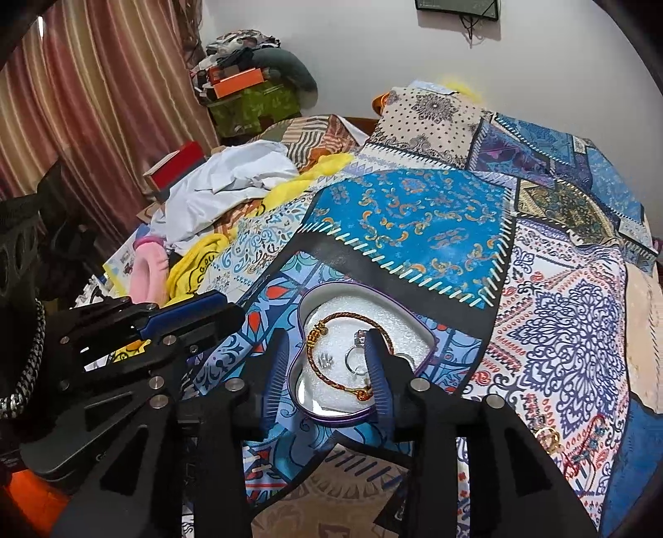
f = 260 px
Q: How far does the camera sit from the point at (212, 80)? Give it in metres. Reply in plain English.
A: 1.089 metres, roughly.
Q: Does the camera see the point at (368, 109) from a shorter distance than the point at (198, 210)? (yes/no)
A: no
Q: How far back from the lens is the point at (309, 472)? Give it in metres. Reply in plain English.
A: About 0.128 metres.
